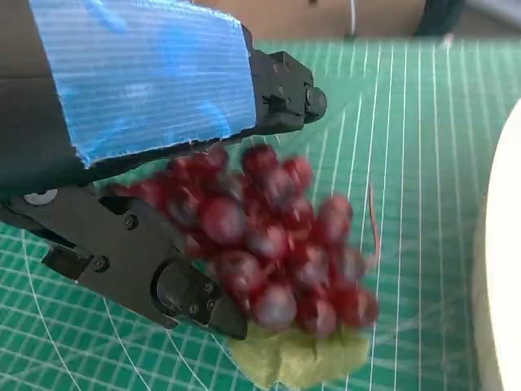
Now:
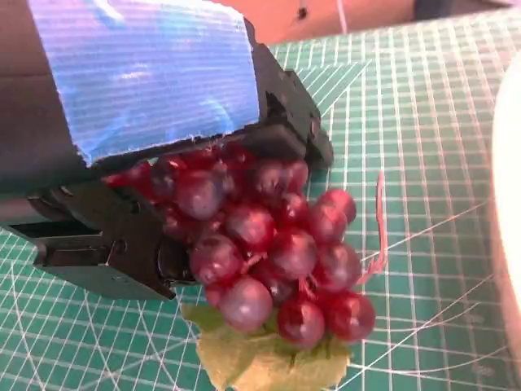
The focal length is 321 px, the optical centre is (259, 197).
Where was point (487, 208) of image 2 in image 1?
[471, 228]
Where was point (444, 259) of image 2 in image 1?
[428, 269]
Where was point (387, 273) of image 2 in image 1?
[376, 276]
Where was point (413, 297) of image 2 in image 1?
[397, 300]
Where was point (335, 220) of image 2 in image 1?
[340, 223]
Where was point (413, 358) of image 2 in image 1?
[391, 353]
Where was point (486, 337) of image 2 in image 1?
[456, 341]
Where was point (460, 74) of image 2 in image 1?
[463, 98]
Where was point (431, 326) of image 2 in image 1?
[411, 327]
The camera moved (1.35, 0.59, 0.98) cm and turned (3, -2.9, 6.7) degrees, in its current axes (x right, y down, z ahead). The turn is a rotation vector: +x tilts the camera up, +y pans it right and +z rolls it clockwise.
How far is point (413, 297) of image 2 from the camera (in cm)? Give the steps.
Same point in image 1: (397, 300)
Lens distortion: small
Without the rotation = (397, 300) rotated by (-3, 2.9, -6.7) degrees = (432, 303)
Parallax in x = 432 - 413 = 19 px
Pixels from centre = 432 - 259 = 173 px
Depth = (focal length * move right - pixels from centre * move ahead) / parallax = (321 * 1.35 - 173 * 0.98) / 19 = (433.35 - 169.54) / 19 = 263.81 / 19 = 13.9 cm
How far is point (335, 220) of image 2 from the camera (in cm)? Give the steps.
Same point in image 1: (340, 223)
Lens distortion: small
Without the rotation = (340, 223) rotated by (-3, 2.9, -6.7) degrees = (361, 230)
Parallax in x = 361 - 335 = 26 px
Pixels from centre = 361 - 259 = 102 px
Depth = (focal length * move right - pixels from centre * move ahead) / parallax = (321 * 1.35 - 102 * 0.98) / 26 = (433.35 - 99.96) / 26 = 333.39 / 26 = 12.8 cm
